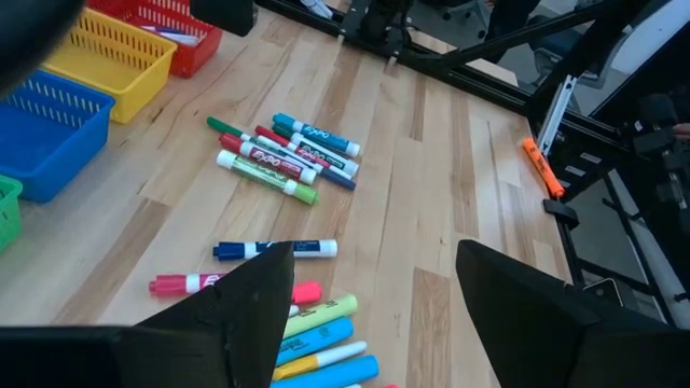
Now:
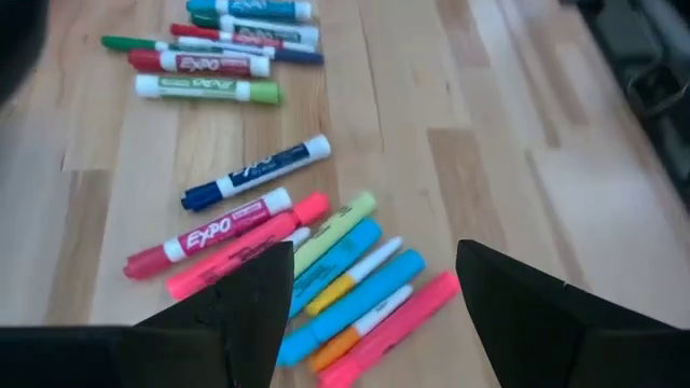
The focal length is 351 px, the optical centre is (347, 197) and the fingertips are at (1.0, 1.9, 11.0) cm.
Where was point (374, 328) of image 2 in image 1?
out of view
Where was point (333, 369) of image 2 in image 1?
out of view
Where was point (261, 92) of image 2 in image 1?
[303, 192]
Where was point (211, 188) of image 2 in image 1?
[239, 247]
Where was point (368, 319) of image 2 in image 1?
out of view
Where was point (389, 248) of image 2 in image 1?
[355, 348]
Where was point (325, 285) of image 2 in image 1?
[295, 357]
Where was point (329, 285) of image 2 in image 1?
[298, 358]
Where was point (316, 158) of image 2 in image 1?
[323, 255]
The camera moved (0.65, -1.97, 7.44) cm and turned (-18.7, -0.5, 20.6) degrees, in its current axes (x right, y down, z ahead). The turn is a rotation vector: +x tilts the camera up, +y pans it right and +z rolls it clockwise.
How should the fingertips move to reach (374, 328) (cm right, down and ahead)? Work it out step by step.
Match in image 1: out of view, so can't triangulate
Estimated depth ≈ 24.0 cm
Right of the camera = (x - centre x) × depth / focal length = (374 - 347) × 24.0 / 351 = 1.8 cm
Down from the camera = (y - centre y) × depth / focal length = (328 - 197) × 24.0 / 351 = 9.0 cm
Offset = (right, down, depth) - fingertips = (1.8, 9.0, 24.0) - (1.0, 1.9, 11.0) = (0.8, 7.1, 13.0) cm
Would closing now pinch that exact spot? no
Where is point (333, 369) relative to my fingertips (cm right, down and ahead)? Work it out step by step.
Match in image 1: out of view, so can't triangulate
Estimated depth ≈ 22.2 cm
Right of the camera = (x - centre x) × depth / focal length = (333 - 347) × 22.2 / 351 = -0.9 cm
Down from the camera = (y - centre y) × depth / focal length = (369 - 197) × 22.2 / 351 = 10.9 cm
Offset = (right, down, depth) - fingertips = (-0.9, 10.9, 22.2) - (1.0, 1.9, 11.0) = (-1.9, 9.0, 11.2) cm
Would closing now pinch that exact spot? no
